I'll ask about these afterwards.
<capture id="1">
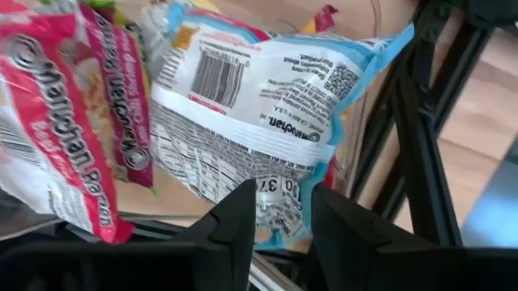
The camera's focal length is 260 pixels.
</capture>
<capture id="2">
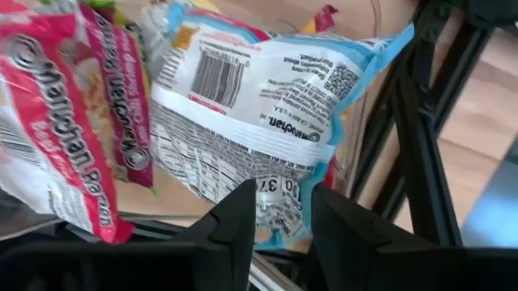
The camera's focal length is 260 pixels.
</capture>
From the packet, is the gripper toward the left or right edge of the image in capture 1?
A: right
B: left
A

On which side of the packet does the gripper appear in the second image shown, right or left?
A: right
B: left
A

